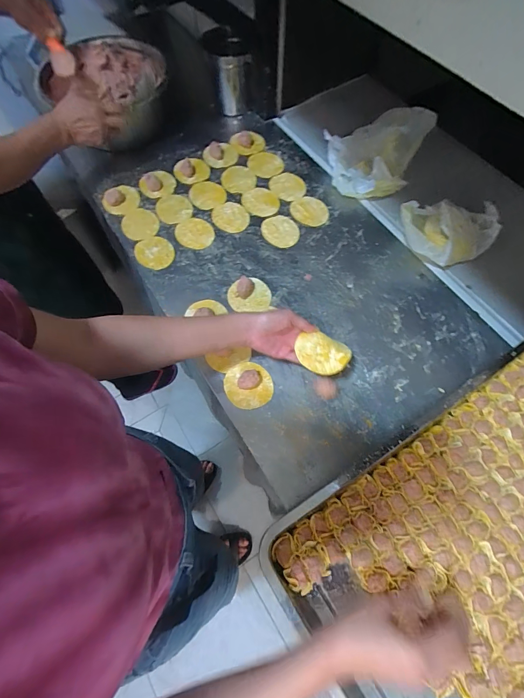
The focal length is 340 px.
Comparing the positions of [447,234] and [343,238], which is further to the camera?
[343,238]

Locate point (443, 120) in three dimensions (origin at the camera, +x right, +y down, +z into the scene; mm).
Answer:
(372, -469, 698)

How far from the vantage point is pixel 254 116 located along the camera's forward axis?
0.841 m

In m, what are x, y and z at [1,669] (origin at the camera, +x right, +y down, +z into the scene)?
(-0.117, 0.144, 0.153)

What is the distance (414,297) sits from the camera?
2.086 ft

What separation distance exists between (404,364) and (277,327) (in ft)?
0.794

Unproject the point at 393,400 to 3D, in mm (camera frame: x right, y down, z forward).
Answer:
(215, 84, 557)

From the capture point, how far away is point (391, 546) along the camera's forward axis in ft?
1.451

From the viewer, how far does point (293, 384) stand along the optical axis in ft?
1.885

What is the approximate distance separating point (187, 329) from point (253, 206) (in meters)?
0.403

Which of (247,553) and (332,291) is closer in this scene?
(332,291)

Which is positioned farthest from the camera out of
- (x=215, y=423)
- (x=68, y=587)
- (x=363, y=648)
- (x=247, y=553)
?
(x=215, y=423)

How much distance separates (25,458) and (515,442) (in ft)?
1.945

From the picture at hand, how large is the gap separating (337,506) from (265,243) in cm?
50.2

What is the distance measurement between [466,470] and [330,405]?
20.8cm

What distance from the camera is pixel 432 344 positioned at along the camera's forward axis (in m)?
0.598

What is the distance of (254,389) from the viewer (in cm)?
56.5

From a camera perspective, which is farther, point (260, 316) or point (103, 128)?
point (103, 128)

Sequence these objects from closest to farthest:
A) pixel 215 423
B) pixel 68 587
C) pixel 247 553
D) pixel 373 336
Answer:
pixel 68 587
pixel 373 336
pixel 247 553
pixel 215 423

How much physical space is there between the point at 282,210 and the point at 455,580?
2.259 ft

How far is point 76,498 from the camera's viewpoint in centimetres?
21.1

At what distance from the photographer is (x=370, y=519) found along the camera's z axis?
0.455m

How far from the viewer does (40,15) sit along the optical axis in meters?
0.653
